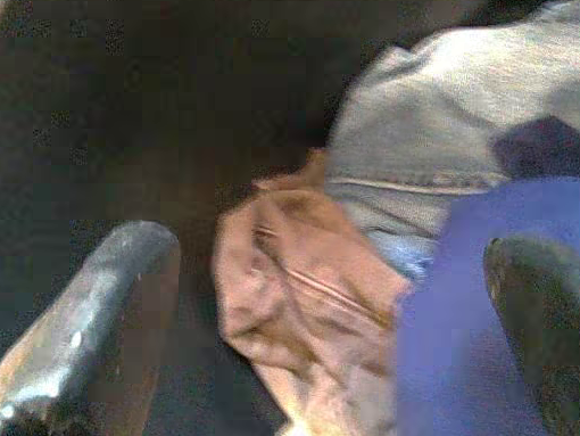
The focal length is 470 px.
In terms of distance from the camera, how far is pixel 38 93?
13.7 centimetres

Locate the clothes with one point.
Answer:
(469,270)

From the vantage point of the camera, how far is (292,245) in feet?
0.79

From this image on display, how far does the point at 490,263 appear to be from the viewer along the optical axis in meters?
0.10

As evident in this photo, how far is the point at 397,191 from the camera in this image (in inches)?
10.01

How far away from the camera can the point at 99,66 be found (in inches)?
5.92

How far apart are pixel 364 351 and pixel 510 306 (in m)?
0.12

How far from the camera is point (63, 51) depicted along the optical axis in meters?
0.14

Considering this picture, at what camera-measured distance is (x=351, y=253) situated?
234mm

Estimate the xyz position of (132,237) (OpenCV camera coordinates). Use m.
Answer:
(-0.028, 0.003, 0.083)

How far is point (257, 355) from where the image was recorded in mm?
239

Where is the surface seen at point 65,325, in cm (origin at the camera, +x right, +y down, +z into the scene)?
(-3.0, 1.4, 6.3)

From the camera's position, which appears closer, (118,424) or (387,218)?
(118,424)

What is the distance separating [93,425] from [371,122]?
0.25 m

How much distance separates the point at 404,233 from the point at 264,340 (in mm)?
89

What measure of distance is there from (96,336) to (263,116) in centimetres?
20.5

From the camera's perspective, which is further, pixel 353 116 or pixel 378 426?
pixel 353 116
